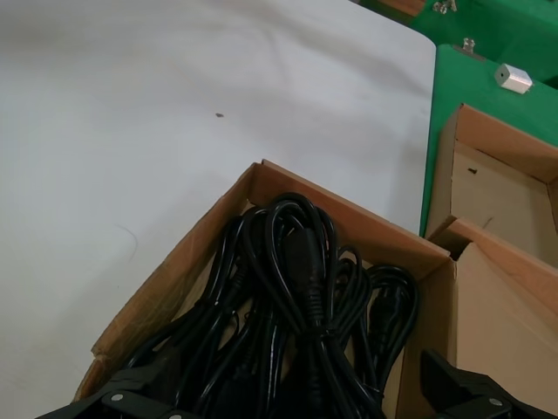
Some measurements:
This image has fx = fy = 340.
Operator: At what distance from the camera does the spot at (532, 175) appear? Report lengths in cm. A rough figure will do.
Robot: Maybe 49 centimetres.
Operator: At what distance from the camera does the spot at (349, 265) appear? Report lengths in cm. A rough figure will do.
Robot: Maybe 29 centimetres.
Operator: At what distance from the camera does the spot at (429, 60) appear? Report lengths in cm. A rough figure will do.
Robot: Maybe 66 centimetres.
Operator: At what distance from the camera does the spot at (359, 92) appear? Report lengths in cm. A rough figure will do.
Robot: Maybe 52 centimetres.
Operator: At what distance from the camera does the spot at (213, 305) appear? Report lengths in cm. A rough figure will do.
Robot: Maybe 23 centimetres.
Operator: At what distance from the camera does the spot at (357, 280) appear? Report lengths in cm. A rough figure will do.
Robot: Maybe 28 centimetres.
